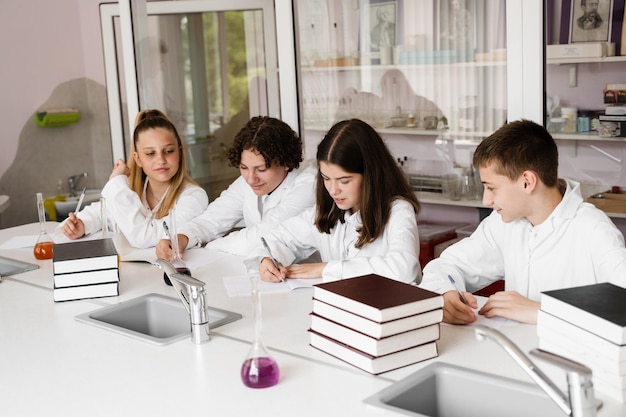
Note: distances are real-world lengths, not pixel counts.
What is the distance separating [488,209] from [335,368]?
2390 millimetres

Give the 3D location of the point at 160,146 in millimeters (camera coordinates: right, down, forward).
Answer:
(-659, -268, 3348)

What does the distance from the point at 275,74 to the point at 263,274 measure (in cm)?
215

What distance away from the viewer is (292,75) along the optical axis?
12.5ft

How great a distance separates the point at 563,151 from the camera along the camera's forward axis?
11.3ft

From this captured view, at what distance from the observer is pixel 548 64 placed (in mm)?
3031

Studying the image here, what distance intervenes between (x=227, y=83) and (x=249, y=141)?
2042mm

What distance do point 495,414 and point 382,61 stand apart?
9.45ft

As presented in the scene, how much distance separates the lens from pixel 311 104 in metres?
4.31

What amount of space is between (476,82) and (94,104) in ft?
9.23

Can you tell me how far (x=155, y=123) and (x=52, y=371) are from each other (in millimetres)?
1794

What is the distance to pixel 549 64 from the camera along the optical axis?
305cm

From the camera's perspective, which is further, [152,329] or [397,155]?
[397,155]

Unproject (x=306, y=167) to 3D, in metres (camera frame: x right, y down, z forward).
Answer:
(-0.03, -0.17, 3.23)

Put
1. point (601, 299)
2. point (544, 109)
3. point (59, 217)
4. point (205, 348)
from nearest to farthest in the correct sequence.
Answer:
point (601, 299)
point (205, 348)
point (544, 109)
point (59, 217)

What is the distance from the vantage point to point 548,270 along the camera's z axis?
7.36 feet

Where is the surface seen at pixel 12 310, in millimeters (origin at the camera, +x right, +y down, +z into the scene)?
(-889, 302, 2291)

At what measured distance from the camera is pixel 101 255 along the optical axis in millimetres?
2395

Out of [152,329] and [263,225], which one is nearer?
[152,329]

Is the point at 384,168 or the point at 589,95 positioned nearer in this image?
the point at 384,168

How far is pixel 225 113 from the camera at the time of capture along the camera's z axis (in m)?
5.06

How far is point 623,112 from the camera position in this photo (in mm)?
3338

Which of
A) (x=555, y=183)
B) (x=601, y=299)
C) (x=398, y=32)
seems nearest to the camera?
(x=601, y=299)
